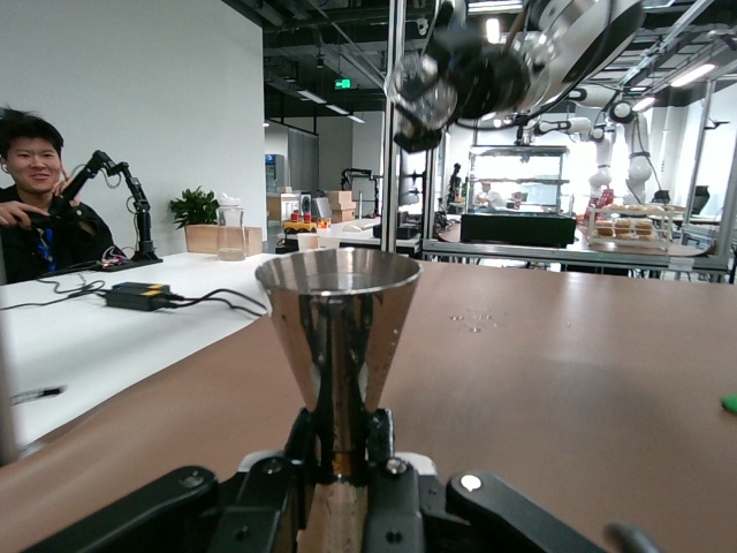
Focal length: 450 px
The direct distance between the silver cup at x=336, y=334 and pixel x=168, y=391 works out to 446 mm.
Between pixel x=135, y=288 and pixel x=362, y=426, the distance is 873 mm.
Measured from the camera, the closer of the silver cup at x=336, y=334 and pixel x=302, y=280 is the silver cup at x=336, y=334.
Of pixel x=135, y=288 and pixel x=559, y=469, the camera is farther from pixel x=135, y=288.
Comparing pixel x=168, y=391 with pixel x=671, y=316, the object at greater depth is pixel x=671, y=316.
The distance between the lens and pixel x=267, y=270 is 131 mm.
